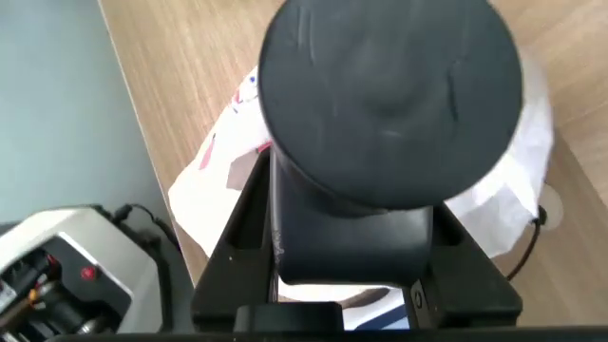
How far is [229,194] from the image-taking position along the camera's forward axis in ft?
0.787

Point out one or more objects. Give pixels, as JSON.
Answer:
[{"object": "white bag", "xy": [223, 176]}]
